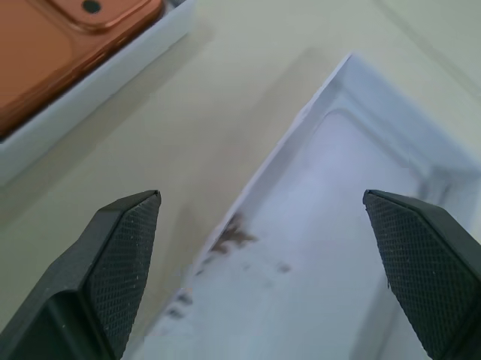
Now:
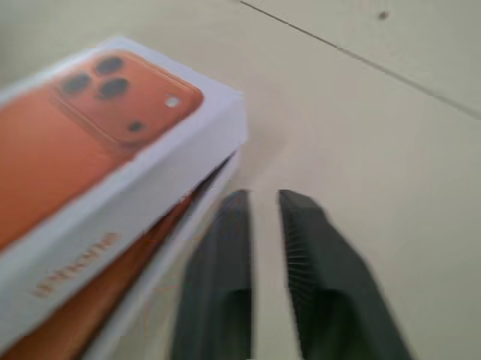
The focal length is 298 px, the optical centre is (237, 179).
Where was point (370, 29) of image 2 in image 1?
out of view
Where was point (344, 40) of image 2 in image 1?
out of view
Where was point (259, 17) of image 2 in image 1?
out of view
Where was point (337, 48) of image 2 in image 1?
out of view
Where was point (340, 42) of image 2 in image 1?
out of view
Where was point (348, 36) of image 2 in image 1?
out of view
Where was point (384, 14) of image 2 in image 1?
out of view
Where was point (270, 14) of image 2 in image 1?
out of view
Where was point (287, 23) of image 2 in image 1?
out of view
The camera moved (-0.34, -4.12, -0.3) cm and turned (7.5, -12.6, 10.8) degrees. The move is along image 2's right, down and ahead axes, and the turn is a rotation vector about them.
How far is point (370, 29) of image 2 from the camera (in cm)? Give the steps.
Match in image 1: out of view, so can't triangulate
Estimated depth ≈ 22.7 cm
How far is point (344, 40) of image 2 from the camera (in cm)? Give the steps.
Match in image 1: out of view, so can't triangulate
Estimated depth ≈ 22.2 cm
